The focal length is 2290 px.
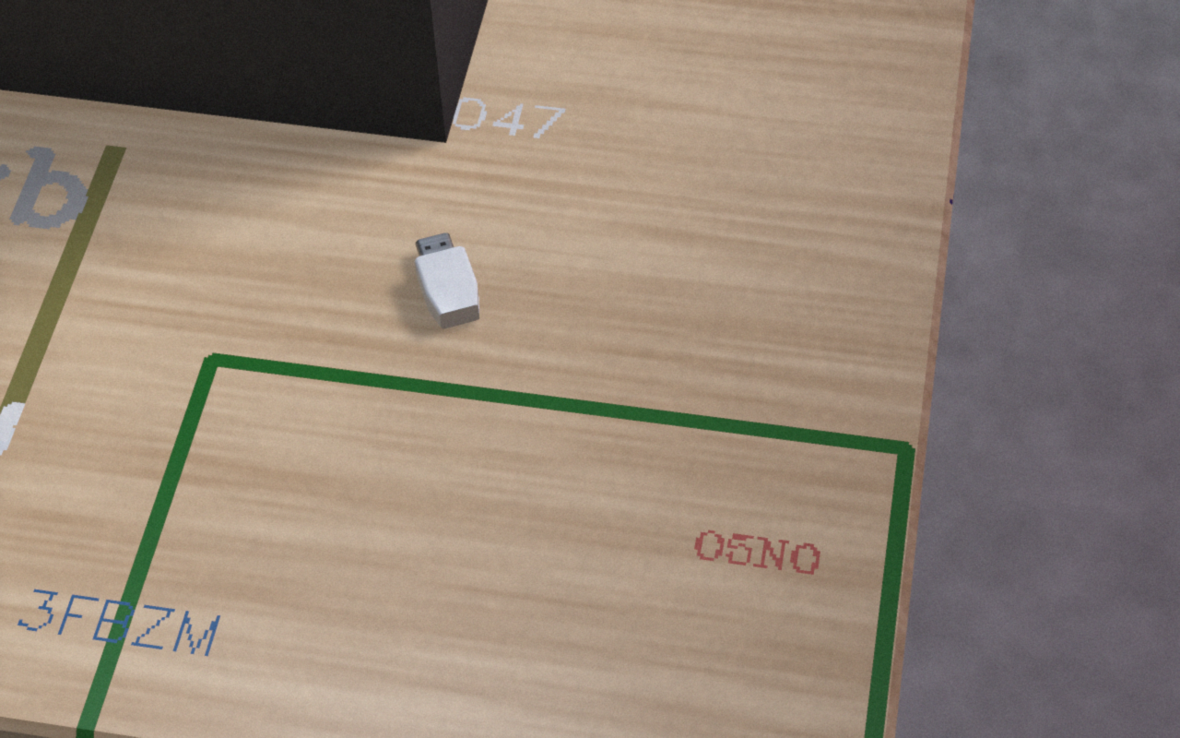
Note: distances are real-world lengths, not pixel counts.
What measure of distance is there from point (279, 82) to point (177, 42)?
26 millimetres

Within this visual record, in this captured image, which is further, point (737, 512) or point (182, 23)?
point (182, 23)

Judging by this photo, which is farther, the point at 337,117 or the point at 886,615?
the point at 337,117

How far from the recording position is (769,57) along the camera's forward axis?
0.566 meters

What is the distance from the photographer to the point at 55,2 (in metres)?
0.537

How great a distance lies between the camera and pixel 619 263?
52.8 centimetres

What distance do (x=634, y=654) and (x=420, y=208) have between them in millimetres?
130

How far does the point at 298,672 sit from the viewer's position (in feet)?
1.530

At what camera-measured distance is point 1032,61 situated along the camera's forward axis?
1.643 meters

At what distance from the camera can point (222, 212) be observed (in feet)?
1.774

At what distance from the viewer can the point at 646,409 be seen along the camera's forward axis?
504mm

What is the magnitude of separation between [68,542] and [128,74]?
0.127m

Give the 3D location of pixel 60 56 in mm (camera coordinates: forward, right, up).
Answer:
(552, -128, 75)

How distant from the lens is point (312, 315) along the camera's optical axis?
52.2cm

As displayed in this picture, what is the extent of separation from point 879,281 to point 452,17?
0.118m

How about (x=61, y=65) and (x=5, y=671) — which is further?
(x=61, y=65)

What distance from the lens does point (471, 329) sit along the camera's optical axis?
0.518 m

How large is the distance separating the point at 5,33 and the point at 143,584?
0.495ft

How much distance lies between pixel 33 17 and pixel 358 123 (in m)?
0.080

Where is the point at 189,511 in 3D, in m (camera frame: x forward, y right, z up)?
(0.491, -0.086, -0.030)

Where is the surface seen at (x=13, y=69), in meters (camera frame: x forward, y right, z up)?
(0.559, -0.141, 0.073)
